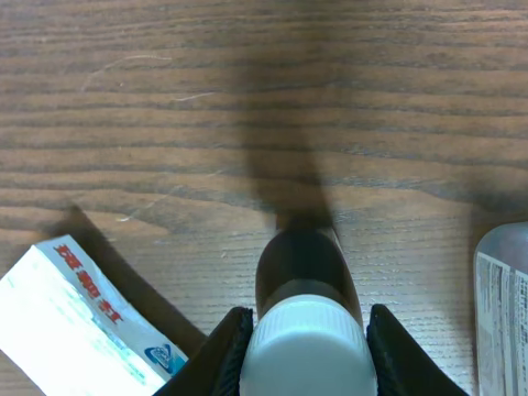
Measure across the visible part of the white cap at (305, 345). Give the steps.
Actual span: about 2.4 cm
Edge pixels: (249, 345), (366, 345)
Span in pixels = 366 - 249 = 117 px
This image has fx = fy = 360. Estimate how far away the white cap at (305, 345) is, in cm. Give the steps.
Depth = focal length * actual span / span in pixels = 360 * 2.4 / 117 = 7.4 cm
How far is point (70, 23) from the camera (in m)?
0.18
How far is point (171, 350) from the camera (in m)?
0.18
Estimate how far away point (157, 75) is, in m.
0.18
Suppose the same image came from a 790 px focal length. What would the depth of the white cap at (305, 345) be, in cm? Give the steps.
Depth = focal length * actual span / span in pixels = 790 * 2.4 / 117 = 16.2 cm
